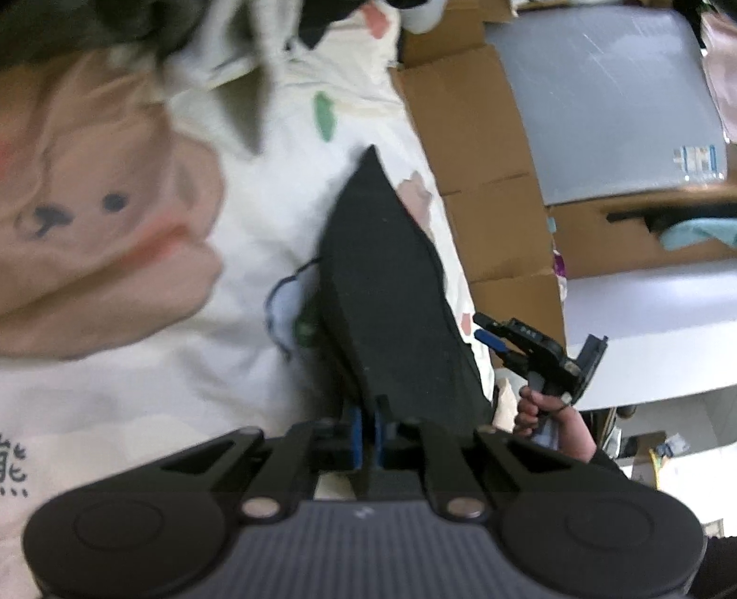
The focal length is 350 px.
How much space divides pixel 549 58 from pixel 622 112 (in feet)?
0.654

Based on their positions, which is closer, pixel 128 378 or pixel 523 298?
pixel 128 378

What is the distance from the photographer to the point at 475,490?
0.060 metres

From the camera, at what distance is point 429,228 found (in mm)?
527

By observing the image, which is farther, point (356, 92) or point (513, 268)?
point (513, 268)

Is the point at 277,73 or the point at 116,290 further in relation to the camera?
the point at 277,73

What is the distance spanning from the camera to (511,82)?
0.595 metres

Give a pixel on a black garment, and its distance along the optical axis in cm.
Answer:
(386, 292), 31.8 cm

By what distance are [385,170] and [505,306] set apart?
0.503m

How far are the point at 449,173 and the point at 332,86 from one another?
0.442 meters

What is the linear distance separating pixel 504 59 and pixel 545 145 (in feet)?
0.697

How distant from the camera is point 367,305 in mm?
288

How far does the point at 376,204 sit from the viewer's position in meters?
0.338

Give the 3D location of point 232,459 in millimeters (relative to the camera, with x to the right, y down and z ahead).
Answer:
(-32, 38, 71)

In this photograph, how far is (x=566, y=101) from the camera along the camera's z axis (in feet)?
1.874

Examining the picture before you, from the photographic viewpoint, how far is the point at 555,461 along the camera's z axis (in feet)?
0.223

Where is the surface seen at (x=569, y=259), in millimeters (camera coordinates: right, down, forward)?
(634, -132, 950)

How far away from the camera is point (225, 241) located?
186 mm
